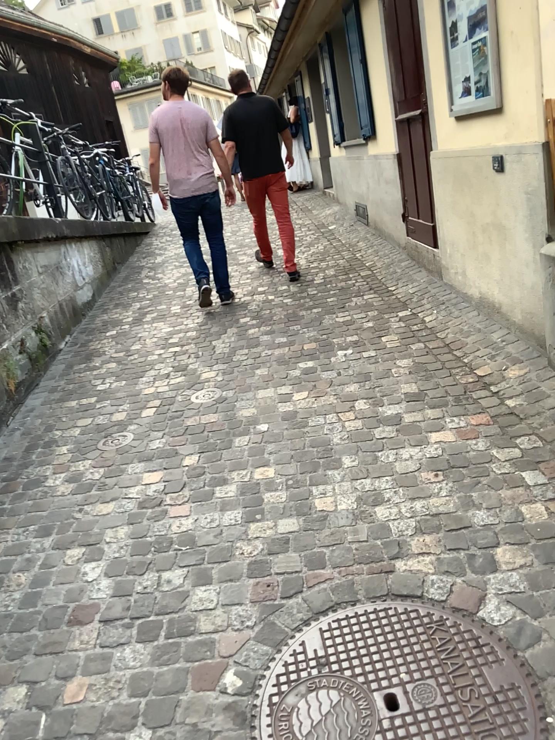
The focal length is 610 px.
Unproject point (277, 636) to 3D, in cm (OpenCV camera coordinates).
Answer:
(0, 81, 185)

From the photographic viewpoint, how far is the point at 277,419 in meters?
3.12

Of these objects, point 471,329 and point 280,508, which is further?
point 471,329

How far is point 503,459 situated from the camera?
2.48m

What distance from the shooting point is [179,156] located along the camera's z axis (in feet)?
15.8

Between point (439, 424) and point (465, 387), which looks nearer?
point (439, 424)

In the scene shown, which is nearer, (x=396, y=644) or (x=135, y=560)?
(x=396, y=644)

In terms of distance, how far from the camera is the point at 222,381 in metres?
3.70

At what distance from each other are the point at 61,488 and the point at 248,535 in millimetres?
1049

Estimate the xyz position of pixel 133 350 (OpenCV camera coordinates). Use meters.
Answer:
(-1.06, -0.13, 4.48)

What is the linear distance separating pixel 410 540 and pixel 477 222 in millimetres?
2200

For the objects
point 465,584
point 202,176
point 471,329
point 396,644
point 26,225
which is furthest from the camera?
point 202,176

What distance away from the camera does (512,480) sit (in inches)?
92.4

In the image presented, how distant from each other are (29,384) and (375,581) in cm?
302

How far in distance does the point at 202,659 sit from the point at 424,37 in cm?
390

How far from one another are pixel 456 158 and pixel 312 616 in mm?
2924

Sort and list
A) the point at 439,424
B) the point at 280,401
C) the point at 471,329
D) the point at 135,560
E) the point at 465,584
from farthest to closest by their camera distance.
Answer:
the point at 471,329 > the point at 280,401 > the point at 439,424 > the point at 135,560 > the point at 465,584

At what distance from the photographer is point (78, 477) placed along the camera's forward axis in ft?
9.61

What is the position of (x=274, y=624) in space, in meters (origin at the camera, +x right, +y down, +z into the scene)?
(-0.01, 0.79, 1.89)

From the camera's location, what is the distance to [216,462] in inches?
112

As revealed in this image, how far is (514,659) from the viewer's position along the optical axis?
1639mm

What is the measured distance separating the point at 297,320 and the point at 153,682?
3072 mm

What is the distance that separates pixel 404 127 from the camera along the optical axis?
472cm
